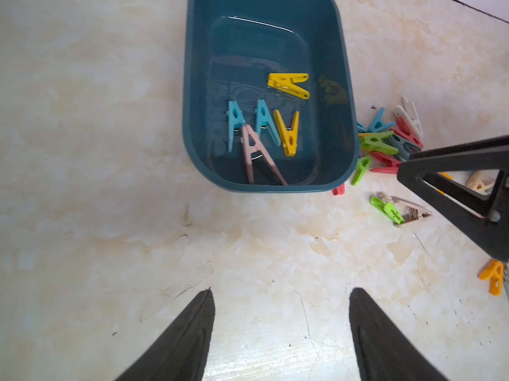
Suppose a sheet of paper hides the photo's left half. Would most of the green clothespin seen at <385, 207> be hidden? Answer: No.
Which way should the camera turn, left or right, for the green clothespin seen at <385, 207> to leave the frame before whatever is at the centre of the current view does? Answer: Left.
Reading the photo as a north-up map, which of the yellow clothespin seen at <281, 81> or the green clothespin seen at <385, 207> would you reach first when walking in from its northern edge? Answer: The yellow clothespin.
